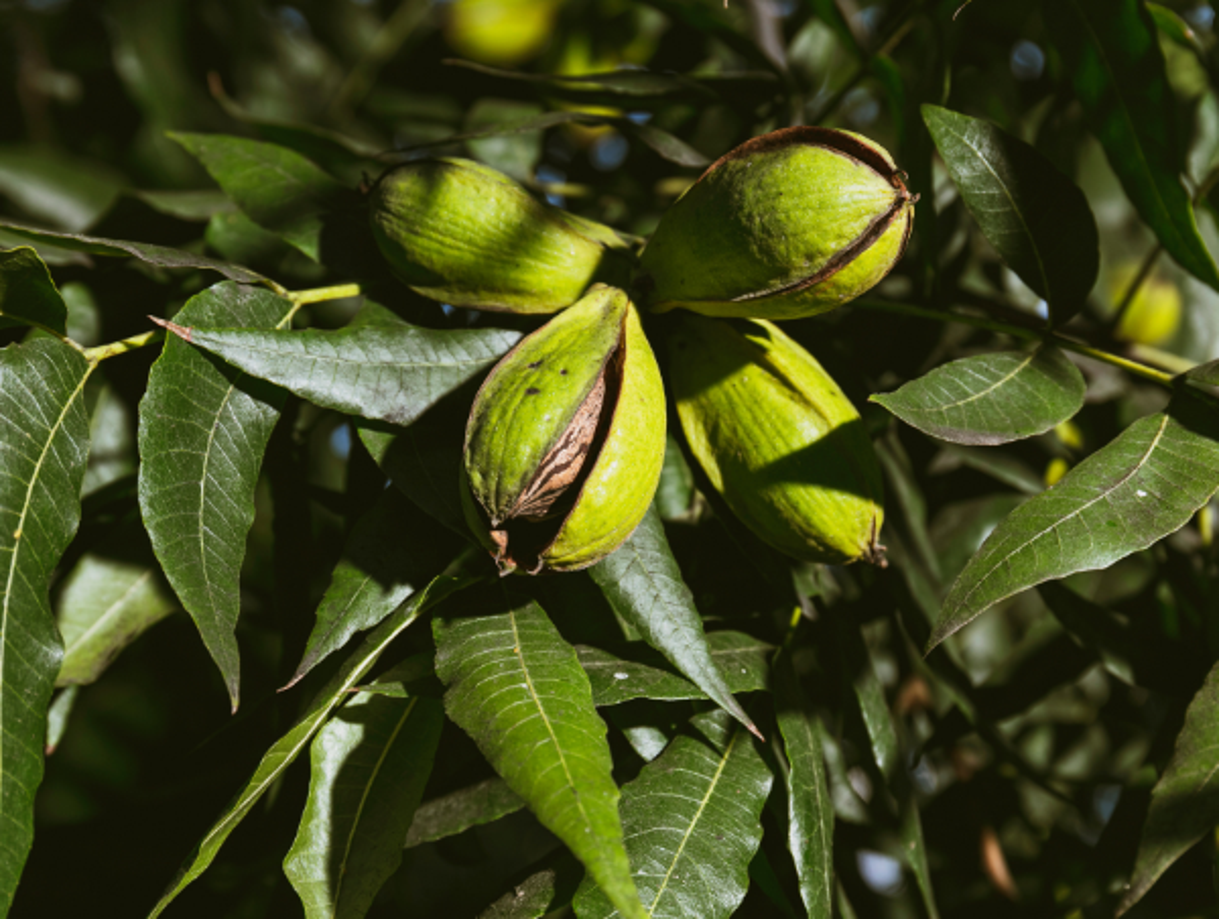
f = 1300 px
The distance between the lens and the green pecan husk @ (565, 440) is 20.2 cm.
The z-distance from the camera to the green leaf @ (206, 464) is 21.4 cm.
Measured point to point, the green leaf @ (206, 464) and the spot at pixel (214, 456) are 0.2 cm apart.
The actual distance between the green pecan husk @ (565, 440) and the leaf stem @ (1022, 334) is close to 10.1 cm.
In this image, the depth of the leaf stem @ (1022, 334) is roughly 25.0 cm.
From the look of it, the spot at pixel (848, 200) is 20.2 cm from the camera.
In camera coordinates, the spot at pixel (214, 456) has a depth of 21.5 cm.
Between the spot at pixel (957, 480) and the spot at pixel (464, 665), the one closer to the camera is the spot at pixel (464, 665).
